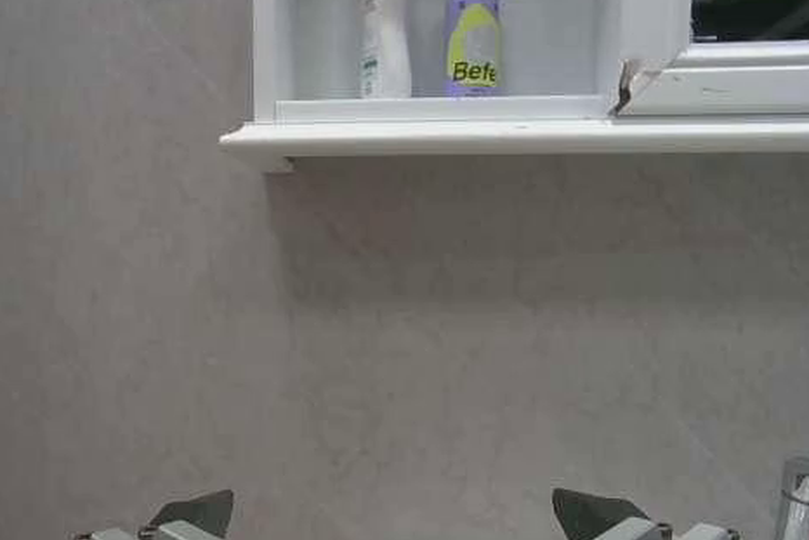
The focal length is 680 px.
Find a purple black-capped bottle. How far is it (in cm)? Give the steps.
Location: (473, 32)
Edge pixels: (447, 26), (500, 26)
Apparent size = 500 - 447 = 53 px
Real size: about 4.4 cm
Distance from the camera = focal length * real size / apparent size = 680 * 4.4 / 53 = 56.5 cm
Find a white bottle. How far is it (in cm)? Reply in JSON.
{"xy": [384, 63], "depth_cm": 56.6}
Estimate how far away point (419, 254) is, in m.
0.638
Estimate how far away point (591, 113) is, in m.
0.509
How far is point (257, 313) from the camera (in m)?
0.666
